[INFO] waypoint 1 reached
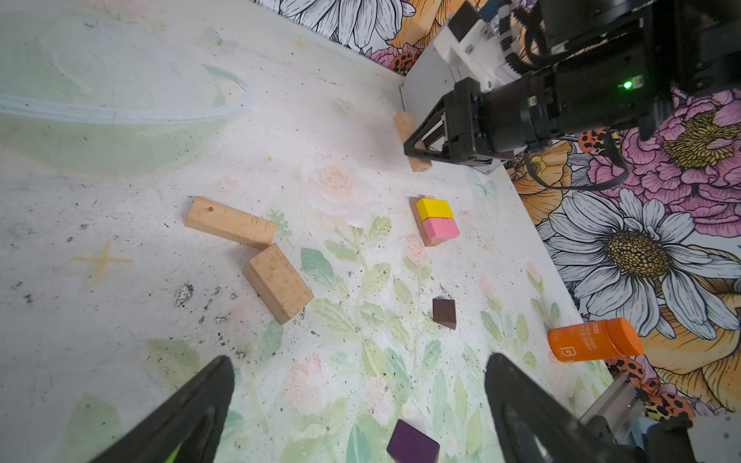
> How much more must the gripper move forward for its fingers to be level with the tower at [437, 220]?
292 mm.
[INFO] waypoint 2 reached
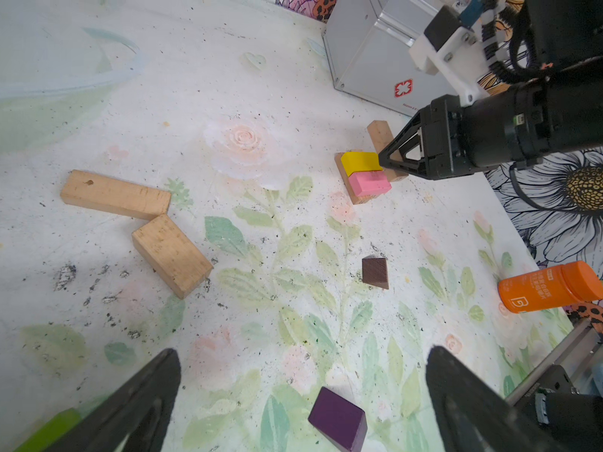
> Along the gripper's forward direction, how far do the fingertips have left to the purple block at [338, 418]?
61 mm.
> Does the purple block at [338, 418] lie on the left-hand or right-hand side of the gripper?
Right.
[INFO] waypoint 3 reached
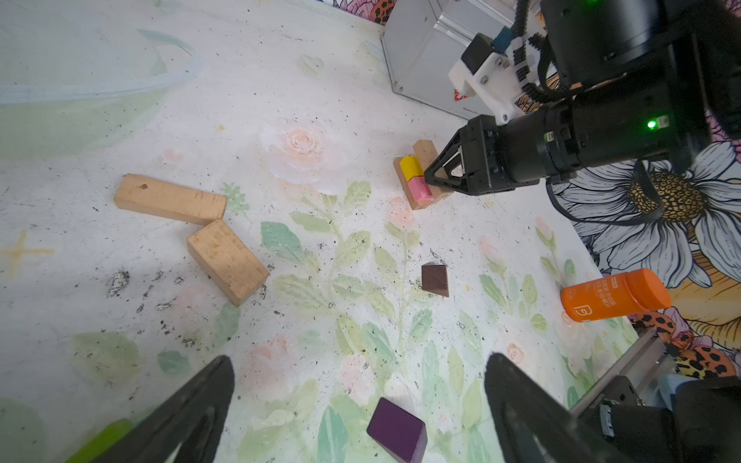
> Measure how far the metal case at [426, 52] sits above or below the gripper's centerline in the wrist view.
Up 128 mm.
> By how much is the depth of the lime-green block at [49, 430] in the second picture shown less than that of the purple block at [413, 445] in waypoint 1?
101 mm.
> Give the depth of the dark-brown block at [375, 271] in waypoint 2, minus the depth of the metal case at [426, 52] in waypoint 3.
-97 mm.
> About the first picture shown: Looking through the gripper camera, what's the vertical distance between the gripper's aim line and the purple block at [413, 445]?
Down 194 mm.
